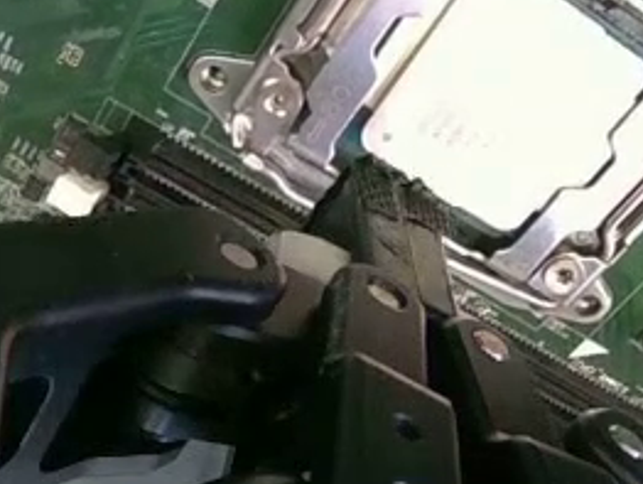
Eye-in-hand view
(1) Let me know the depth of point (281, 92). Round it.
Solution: 7 inches from the camera.
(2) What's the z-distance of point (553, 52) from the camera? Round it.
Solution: Somewhere near 7 inches.
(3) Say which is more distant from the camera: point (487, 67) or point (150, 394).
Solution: Probably point (487, 67).
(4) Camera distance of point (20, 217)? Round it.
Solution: That's 8 inches.
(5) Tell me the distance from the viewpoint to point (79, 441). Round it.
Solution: Around 4 inches.
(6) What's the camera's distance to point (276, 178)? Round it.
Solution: That's 8 inches.
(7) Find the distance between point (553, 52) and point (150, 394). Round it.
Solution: Looks like 4 inches.
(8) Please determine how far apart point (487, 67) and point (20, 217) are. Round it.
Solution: About 4 inches, straight-line.
